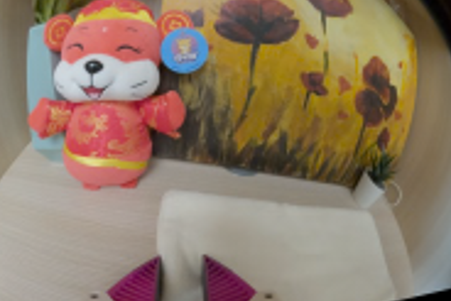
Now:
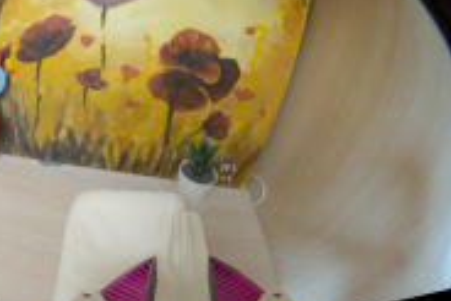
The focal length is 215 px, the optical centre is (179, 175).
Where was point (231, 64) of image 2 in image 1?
[394, 90]
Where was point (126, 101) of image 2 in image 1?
[339, 111]
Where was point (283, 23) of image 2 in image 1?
[410, 60]
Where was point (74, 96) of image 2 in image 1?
[296, 97]
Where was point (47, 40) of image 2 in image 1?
[266, 24]
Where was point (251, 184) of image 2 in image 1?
[389, 187]
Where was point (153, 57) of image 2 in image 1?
[359, 75]
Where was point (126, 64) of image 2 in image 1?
[342, 76]
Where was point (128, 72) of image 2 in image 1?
[343, 84]
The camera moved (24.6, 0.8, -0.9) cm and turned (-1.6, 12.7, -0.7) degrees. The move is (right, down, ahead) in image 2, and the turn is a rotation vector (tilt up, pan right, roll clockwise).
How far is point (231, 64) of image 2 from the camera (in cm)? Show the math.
Match in image 1: (394, 90)
Lens distortion: too large to triangulate
Depth ≈ 26.3 cm
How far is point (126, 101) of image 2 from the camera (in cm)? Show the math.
Match in image 1: (339, 111)
Lens distortion: too large to triangulate
Depth ≈ 28.1 cm
